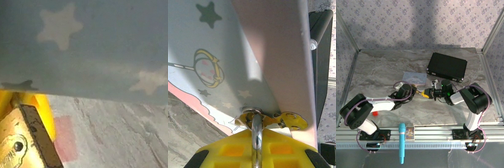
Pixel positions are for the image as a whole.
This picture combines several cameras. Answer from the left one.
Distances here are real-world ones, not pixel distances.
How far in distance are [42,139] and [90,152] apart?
0.631 ft

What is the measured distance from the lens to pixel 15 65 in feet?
0.22

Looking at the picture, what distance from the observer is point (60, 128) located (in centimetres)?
38.2

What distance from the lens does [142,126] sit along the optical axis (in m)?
0.19

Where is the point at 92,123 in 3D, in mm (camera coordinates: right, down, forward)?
(7, 33, 272)

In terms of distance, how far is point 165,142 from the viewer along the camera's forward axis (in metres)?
0.17

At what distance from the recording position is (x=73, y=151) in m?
0.34

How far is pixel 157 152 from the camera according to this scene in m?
0.18

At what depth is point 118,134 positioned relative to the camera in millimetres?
227

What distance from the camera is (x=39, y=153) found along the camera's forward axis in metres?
0.10

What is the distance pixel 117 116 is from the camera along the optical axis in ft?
0.73

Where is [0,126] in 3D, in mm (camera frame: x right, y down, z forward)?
(-29, 14, 110)

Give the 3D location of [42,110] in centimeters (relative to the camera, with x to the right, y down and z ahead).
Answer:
(-1.6, 1.0, 12.3)
